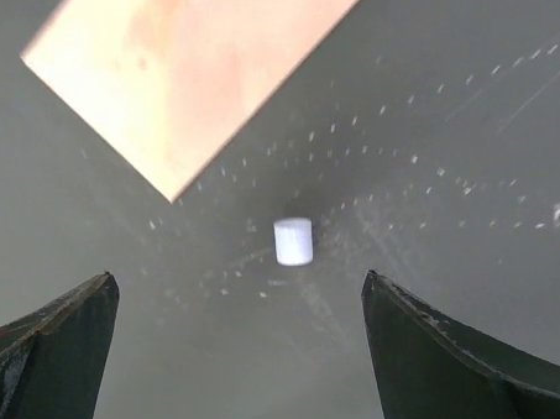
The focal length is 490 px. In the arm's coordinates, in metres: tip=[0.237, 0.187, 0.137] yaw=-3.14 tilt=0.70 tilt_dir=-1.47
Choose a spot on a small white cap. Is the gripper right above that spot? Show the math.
Small white cap: at (292, 231)
Spot straight below the gripper: (260, 217)
Error right in the image ≈ 0.018 m
Error up in the image ≈ -0.005 m
Image right, in the arm's axes = (cos(yaw), sin(yaw)) = (cos(-3.14), sin(-3.14)) = (-1.000, -0.002)
Image up, in the arm's axes = (-sin(yaw), cos(yaw)) = (0.002, -1.000)
Move = error right × image right + error up × image up = 0.018 × (-1.000, -0.002) + (-0.005) × (0.002, -1.000) = (-0.018, 0.005) m
Goal = tip + move = (0.237, 0.187) + (-0.018, 0.005) = (0.219, 0.192) m
Length of the move = √((-0.018)² + 0.005²) = 0.019 m
Lined up (within 0.02 m)? 0.019 < 0.02, so yes
